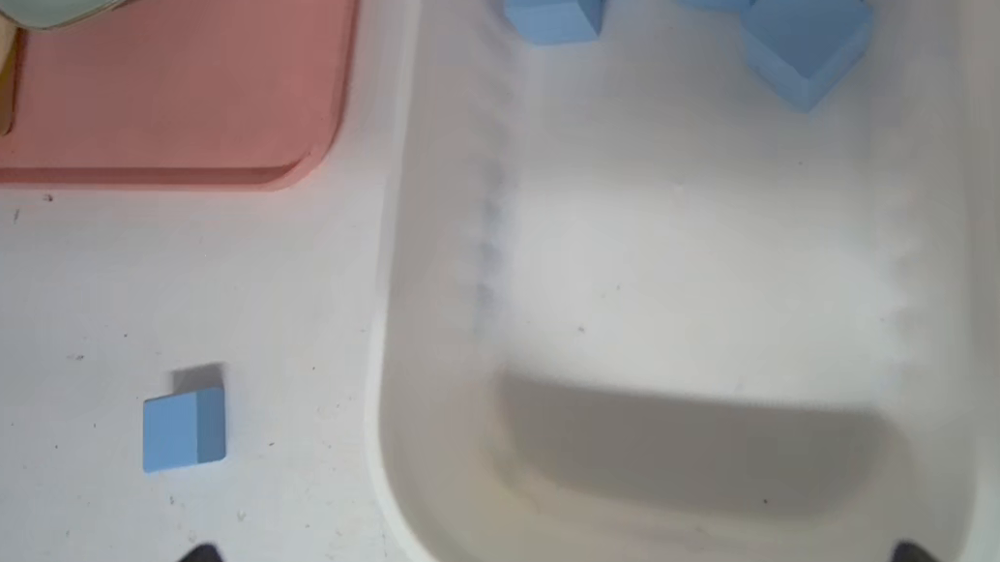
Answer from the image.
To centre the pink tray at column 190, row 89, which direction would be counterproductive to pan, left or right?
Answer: right
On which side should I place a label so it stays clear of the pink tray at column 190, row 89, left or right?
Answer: right
